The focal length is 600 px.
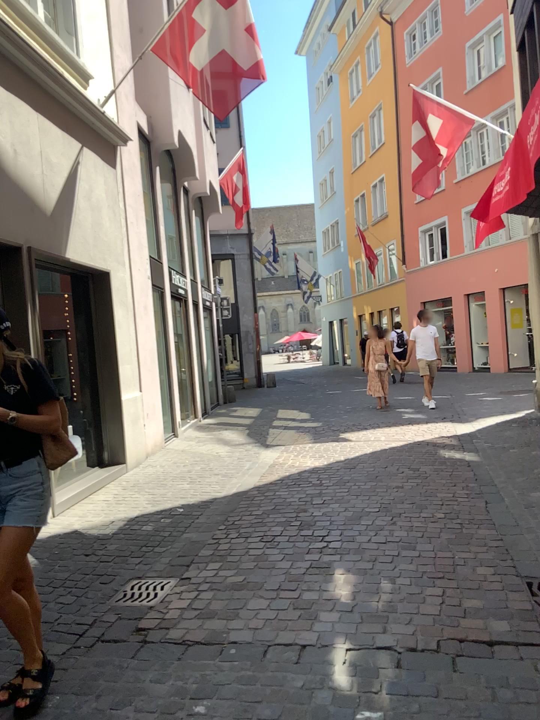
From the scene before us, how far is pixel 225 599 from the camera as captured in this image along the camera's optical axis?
3.31 m

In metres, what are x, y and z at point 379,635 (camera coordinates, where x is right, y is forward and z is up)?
(0.50, 2.76, -1.29)

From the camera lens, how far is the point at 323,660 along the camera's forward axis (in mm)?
2582

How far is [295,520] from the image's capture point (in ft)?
15.0

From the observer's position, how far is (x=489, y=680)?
237 cm

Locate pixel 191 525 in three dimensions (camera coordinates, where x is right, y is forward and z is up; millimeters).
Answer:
(-629, 4703, -1324)

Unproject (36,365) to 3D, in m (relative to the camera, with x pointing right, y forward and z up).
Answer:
(-1.01, 2.58, -0.03)

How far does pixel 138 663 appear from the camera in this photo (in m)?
2.71

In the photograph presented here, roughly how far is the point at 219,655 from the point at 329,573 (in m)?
1.00

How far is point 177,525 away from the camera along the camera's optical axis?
4723mm

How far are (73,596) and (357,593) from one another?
5.43ft

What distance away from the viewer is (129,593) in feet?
11.5

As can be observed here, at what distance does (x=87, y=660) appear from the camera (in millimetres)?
2799

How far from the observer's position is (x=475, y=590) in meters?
3.24
